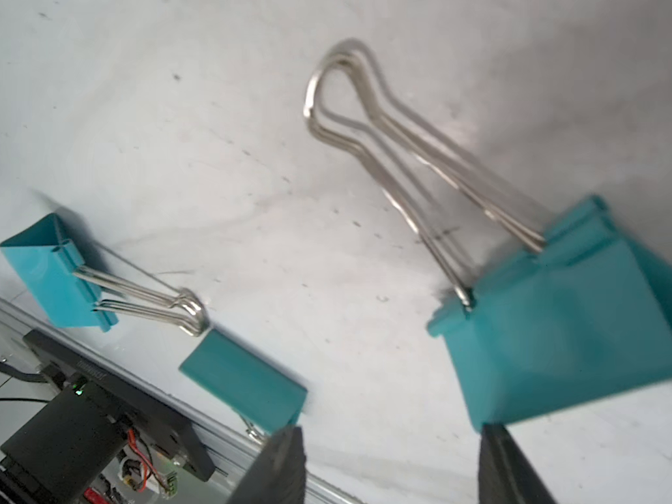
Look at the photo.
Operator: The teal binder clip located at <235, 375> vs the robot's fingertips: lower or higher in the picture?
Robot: higher
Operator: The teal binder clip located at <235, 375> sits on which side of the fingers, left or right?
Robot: left
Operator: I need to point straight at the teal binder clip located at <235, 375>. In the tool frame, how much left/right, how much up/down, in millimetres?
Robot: left by 65mm, then down by 50mm
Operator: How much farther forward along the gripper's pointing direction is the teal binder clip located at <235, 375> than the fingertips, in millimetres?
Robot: roughly 66mm
